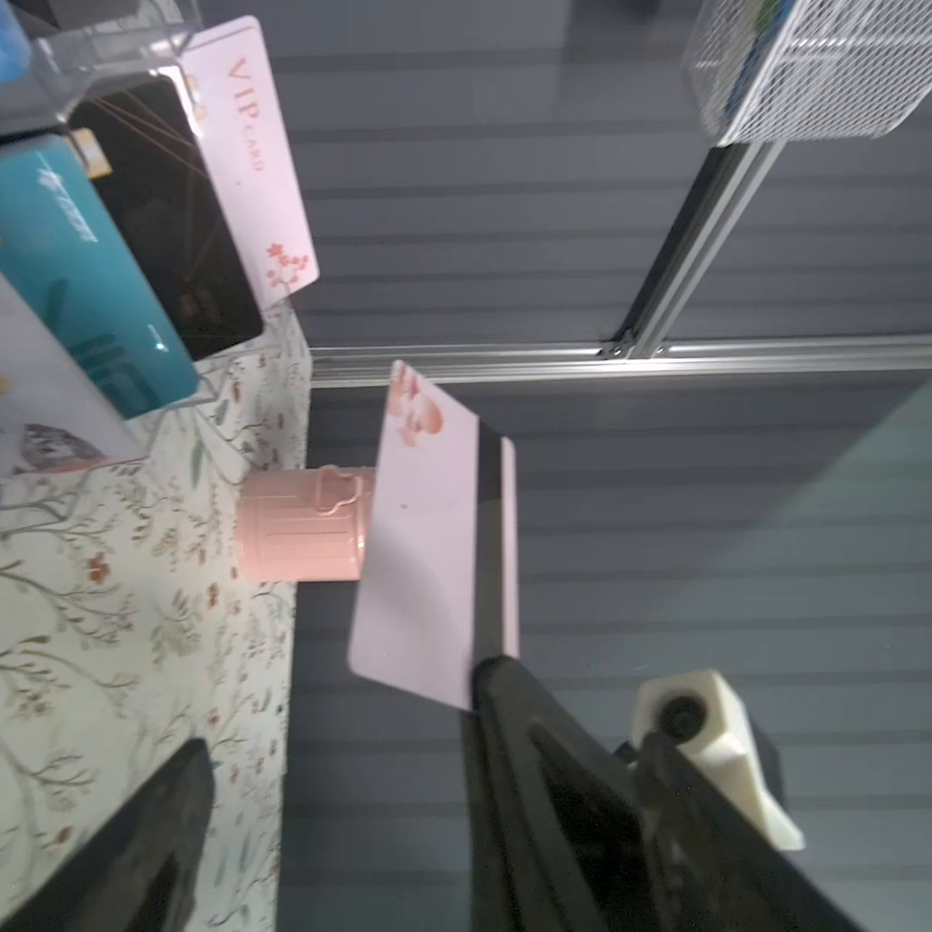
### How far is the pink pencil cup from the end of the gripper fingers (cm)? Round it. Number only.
33

